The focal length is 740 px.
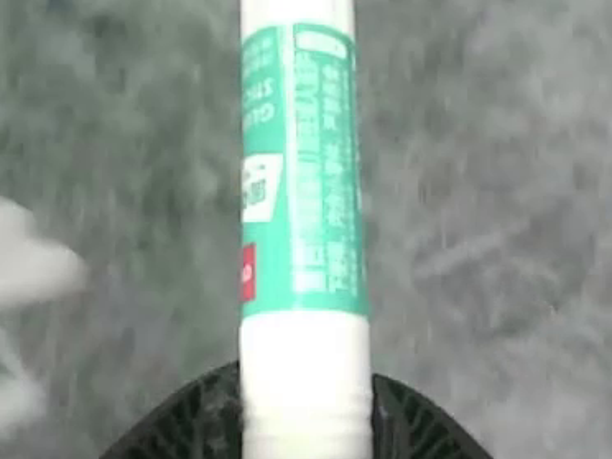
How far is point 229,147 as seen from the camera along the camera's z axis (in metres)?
0.215

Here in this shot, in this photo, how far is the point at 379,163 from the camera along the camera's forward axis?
0.708 feet

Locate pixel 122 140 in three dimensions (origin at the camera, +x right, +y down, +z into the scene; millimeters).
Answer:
(-53, -25, 219)

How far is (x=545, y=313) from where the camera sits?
217mm

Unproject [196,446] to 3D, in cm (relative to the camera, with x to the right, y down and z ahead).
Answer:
(-1.6, 3.3, 11.1)

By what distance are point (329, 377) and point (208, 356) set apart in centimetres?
10.3

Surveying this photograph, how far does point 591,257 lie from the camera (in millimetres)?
215

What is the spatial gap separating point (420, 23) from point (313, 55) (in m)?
0.083

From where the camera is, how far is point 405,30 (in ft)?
0.695

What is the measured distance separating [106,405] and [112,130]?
0.081m

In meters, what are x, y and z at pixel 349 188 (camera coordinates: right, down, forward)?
(0.008, -0.008, 0.137)

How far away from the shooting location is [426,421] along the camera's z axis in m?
0.121

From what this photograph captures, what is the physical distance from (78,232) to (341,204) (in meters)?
0.114

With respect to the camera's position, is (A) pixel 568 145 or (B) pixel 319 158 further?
(A) pixel 568 145

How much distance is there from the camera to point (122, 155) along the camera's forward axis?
21.9 cm

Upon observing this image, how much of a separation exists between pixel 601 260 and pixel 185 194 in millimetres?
124

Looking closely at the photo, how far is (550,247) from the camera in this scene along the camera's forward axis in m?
0.216

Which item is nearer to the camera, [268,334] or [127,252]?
[268,334]

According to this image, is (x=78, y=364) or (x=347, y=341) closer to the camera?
(x=347, y=341)

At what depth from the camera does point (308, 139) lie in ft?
0.441

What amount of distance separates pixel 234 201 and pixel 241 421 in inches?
3.98
